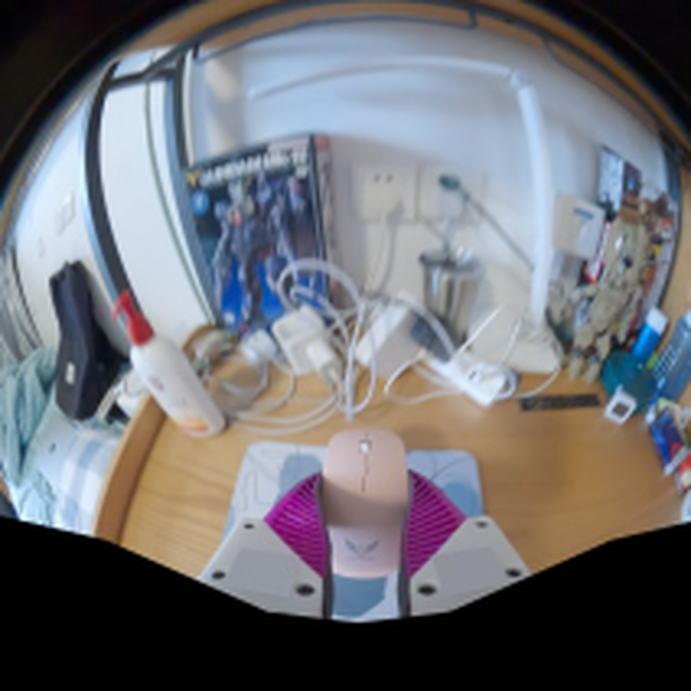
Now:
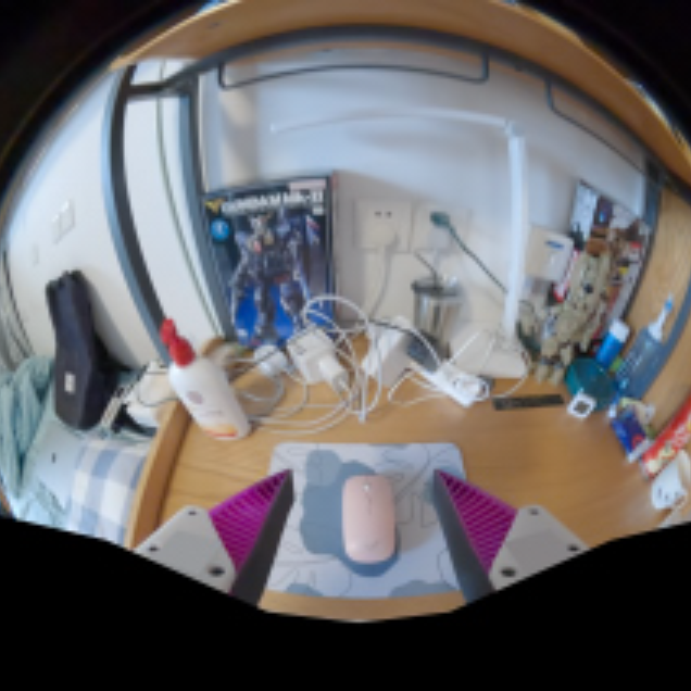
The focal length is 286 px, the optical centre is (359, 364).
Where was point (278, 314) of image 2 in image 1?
[265, 295]
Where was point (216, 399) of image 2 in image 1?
[178, 386]
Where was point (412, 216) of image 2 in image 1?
[417, 180]
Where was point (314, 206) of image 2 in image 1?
[297, 168]
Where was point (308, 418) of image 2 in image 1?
[291, 415]
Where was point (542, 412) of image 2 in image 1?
[575, 415]
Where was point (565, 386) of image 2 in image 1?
[601, 384]
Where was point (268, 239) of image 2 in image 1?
[249, 208]
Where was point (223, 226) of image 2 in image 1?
[203, 199]
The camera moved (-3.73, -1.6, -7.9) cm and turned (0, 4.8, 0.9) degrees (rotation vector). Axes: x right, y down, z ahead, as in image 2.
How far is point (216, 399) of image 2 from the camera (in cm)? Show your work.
In image 1: (178, 386)
Lens distortion: too large to triangulate
Depth by eye ≈ 32.3 cm
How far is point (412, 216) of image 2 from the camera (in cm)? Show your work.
In image 1: (417, 180)
Lens distortion: too large to triangulate
Depth by eye ≈ 40.9 cm
